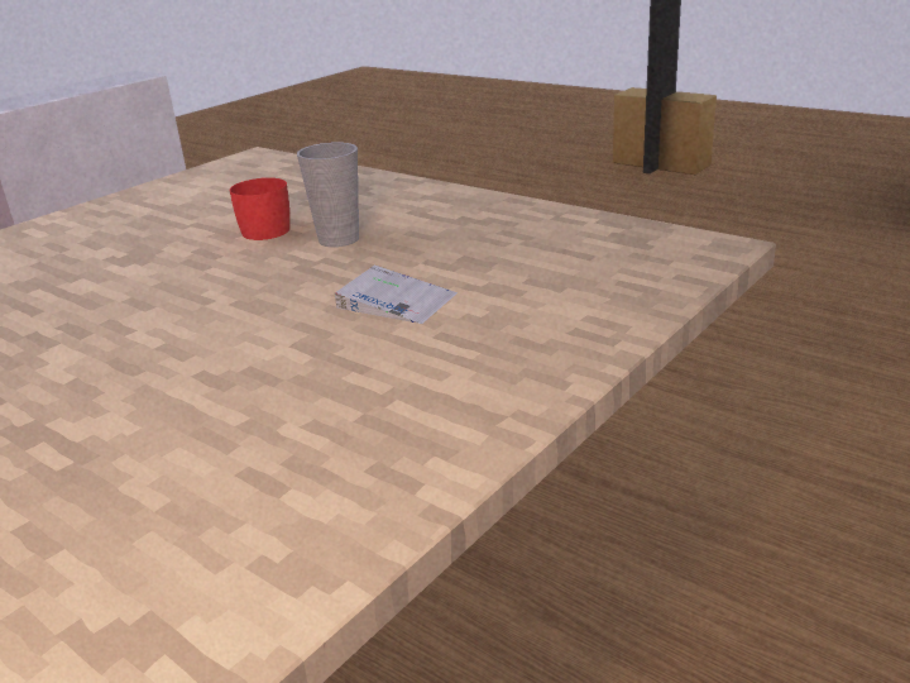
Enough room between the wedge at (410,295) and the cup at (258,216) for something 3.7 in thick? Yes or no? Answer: Yes.
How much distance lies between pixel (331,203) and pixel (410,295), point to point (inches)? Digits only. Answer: 7.3
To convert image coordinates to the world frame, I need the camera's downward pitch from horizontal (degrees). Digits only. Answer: 28
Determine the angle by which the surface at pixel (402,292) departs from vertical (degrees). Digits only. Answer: 80
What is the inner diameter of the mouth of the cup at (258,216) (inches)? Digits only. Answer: 2.6
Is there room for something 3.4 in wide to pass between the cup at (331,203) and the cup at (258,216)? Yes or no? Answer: No.
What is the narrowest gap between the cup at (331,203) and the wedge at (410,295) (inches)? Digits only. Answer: 4.3
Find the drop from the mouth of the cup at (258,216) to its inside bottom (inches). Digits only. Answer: 2.0
